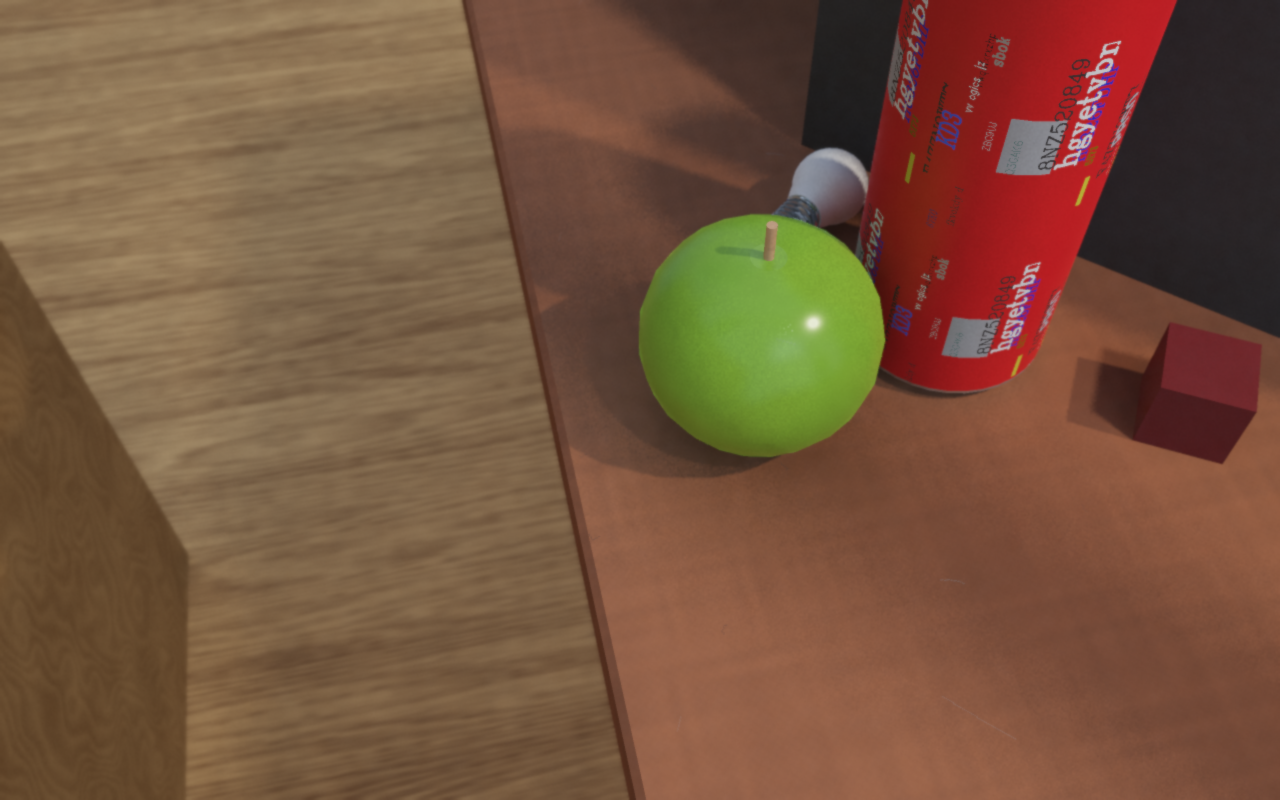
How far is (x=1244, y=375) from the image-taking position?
0.30 meters

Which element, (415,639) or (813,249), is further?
(415,639)

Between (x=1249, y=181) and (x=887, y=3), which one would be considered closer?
(x=1249, y=181)

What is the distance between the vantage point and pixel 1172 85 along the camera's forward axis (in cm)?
30.2

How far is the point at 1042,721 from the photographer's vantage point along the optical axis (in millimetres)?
270

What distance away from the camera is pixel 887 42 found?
0.34 meters

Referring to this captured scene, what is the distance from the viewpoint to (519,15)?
1.398 ft

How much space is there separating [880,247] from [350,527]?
0.97 meters

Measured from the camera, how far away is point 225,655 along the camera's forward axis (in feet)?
3.64

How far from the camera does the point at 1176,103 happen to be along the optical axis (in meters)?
0.30

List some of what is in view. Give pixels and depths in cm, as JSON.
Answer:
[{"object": "cube", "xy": [1198, 393], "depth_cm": 29.6}]

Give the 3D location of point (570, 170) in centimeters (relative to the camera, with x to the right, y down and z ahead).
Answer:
(-2.1, -7.1, 37.8)

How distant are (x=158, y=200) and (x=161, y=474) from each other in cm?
40.5

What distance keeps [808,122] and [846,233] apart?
40 mm

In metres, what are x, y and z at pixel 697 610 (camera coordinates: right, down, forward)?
(0.013, 0.049, 0.287)

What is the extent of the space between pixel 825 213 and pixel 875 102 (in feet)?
0.13

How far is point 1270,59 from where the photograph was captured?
28.4cm

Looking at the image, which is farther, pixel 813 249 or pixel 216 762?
pixel 216 762
